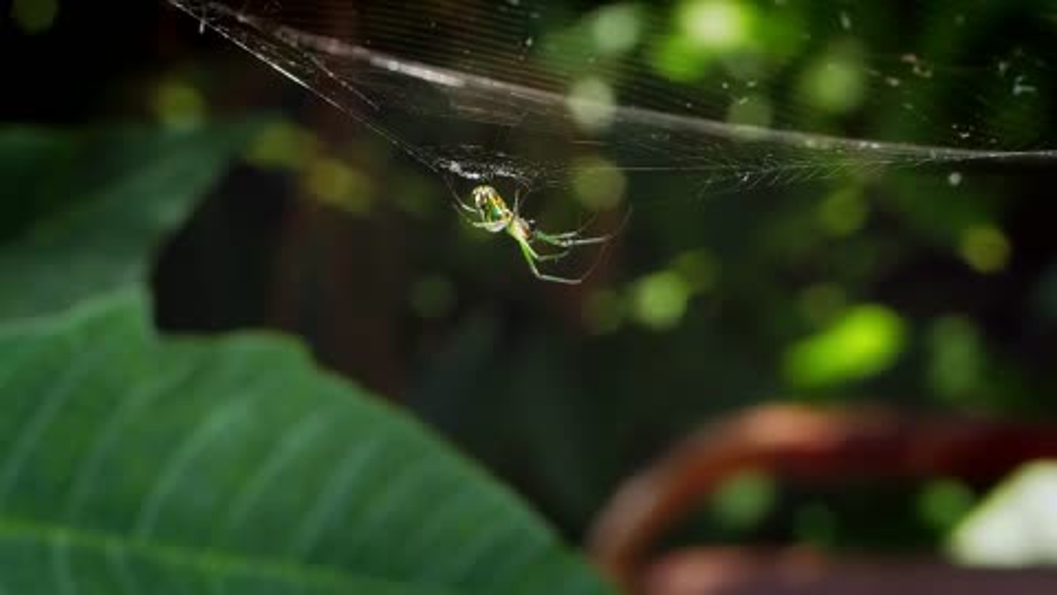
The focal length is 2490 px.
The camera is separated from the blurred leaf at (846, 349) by 78.0 centimeters.
